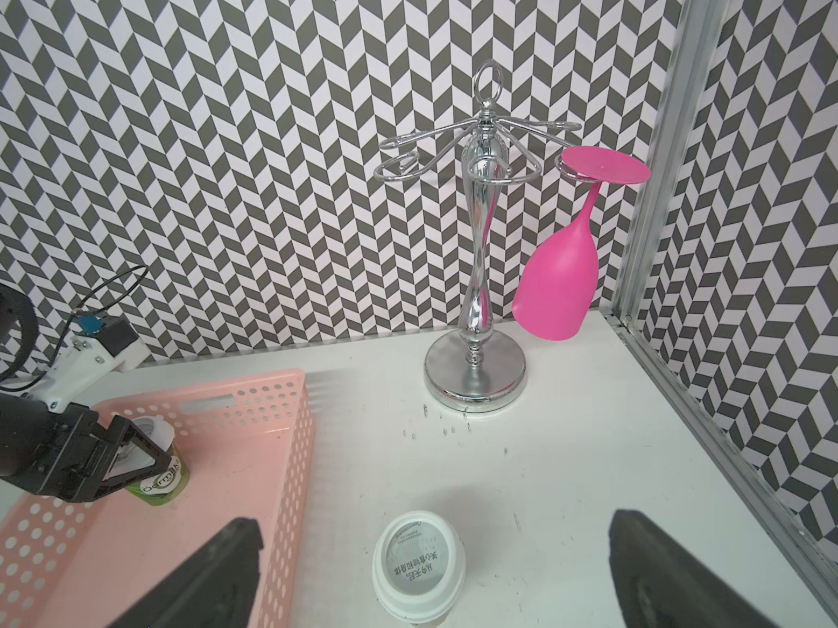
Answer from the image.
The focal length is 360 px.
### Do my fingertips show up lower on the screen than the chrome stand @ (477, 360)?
Yes.

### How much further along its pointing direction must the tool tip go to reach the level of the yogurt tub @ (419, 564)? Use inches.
Along where the gripper points, the separation between its tips and the yogurt tub @ (419, 564) is 4.6 in.

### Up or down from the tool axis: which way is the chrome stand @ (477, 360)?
For pointing at the chrome stand @ (477, 360), the required vertical shift in the end effector's frame is down.

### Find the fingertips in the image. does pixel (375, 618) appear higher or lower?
In the image, pixel (375, 618) appears lower than the fingertips.

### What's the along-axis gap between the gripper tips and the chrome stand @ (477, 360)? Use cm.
Depth-wise, along the approach, the chrome stand @ (477, 360) lies in front of the fingers by 36.7 cm.

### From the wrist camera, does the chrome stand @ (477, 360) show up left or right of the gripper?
Horizontally, the chrome stand @ (477, 360) is offset from the gripper to the right.

